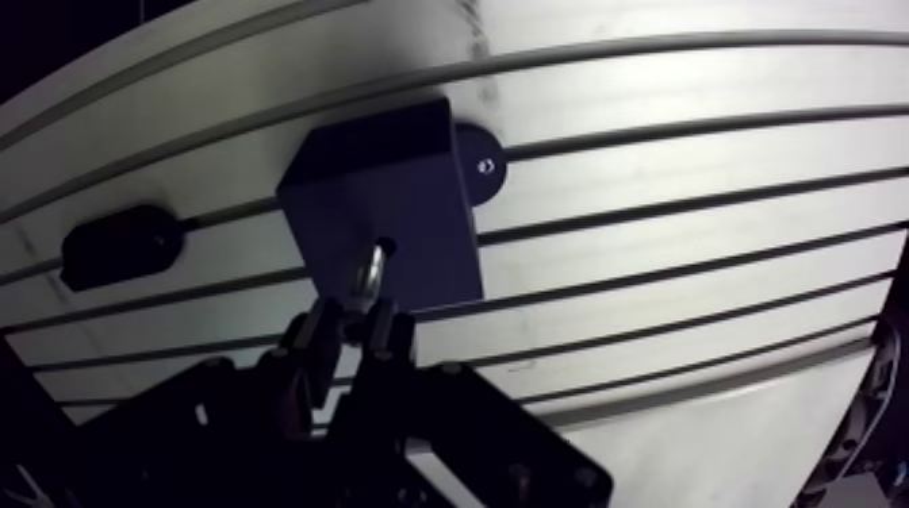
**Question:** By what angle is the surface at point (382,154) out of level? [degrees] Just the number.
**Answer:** 88

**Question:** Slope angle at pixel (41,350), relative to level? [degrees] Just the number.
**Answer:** 0

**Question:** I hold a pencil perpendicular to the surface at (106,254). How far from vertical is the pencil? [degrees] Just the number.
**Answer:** 18

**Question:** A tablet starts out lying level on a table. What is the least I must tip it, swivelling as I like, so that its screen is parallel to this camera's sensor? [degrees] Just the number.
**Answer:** 34

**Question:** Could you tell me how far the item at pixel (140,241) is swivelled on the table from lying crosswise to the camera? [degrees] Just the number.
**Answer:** 8

